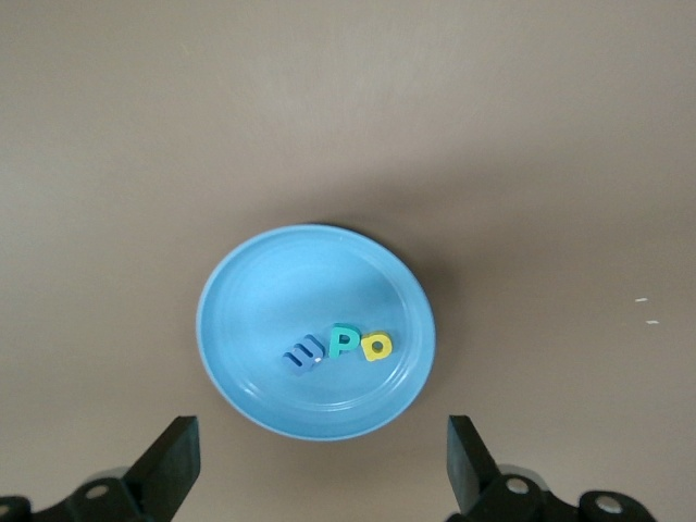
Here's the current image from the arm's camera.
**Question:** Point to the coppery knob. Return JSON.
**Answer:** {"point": null}

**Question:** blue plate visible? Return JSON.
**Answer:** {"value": true}

